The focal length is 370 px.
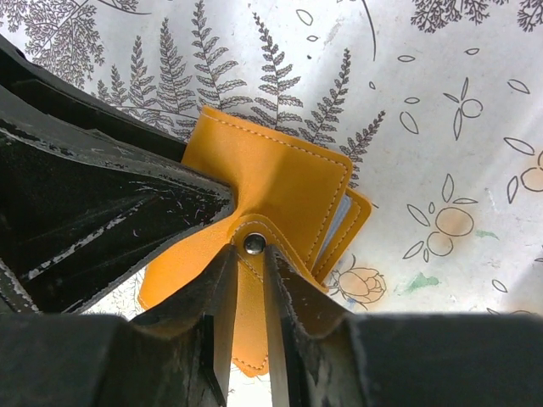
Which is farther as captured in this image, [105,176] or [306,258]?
[306,258]

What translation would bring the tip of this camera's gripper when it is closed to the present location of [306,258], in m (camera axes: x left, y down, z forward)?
(-0.023, 0.002, 0.001)

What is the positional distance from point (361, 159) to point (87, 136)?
0.10 meters

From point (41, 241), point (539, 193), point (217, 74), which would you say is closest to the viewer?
point (41, 241)

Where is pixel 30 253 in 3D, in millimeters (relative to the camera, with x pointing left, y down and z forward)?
(71, 15, 104)

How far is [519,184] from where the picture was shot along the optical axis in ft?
0.43

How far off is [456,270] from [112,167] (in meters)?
0.13

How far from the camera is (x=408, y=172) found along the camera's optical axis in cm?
14.4

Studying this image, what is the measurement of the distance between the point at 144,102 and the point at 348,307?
13.9 centimetres

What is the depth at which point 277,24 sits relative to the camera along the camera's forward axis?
0.15 meters

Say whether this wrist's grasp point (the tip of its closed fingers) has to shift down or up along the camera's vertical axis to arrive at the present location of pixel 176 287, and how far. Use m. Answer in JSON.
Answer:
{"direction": "down", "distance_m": 0.020}

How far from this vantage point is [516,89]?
0.422 ft

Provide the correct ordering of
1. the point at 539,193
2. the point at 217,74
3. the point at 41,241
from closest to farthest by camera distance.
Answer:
the point at 41,241 < the point at 539,193 < the point at 217,74

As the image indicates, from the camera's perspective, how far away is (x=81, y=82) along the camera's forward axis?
0.638 feet

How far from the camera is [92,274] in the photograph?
0.12 metres

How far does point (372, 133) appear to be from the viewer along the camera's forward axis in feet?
0.48

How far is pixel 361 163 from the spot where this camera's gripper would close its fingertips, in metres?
0.06

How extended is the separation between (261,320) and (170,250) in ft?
0.17

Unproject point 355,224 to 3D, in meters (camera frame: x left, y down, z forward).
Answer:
(-0.034, 0.009, 0.152)

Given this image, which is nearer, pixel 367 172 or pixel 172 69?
pixel 367 172

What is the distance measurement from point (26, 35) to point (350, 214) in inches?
8.21

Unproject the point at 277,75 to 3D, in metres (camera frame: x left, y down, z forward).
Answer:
(-0.002, -0.054, 0.157)

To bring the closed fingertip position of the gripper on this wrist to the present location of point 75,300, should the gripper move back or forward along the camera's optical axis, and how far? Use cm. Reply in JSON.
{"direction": "back", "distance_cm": 3.1}

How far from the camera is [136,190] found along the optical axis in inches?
4.80

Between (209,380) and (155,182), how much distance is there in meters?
0.07

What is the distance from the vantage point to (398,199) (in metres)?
0.15

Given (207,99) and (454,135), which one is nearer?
(454,135)
